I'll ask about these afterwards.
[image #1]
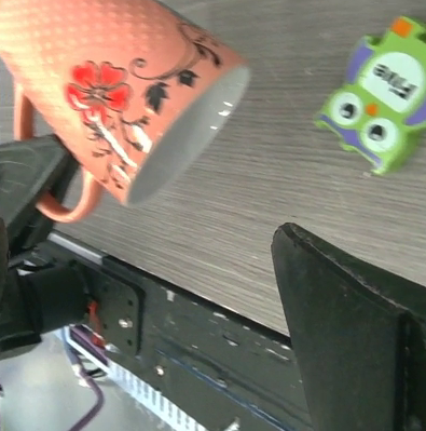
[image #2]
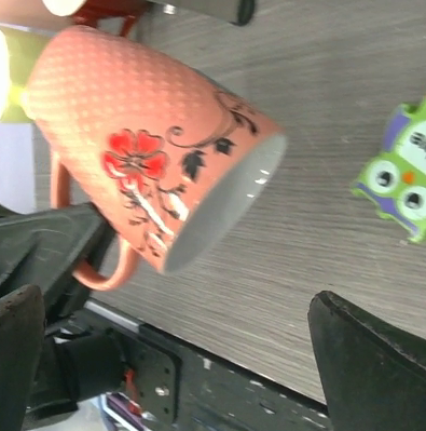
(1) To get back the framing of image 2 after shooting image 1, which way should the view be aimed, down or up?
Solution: up
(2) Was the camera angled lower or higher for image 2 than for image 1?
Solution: higher
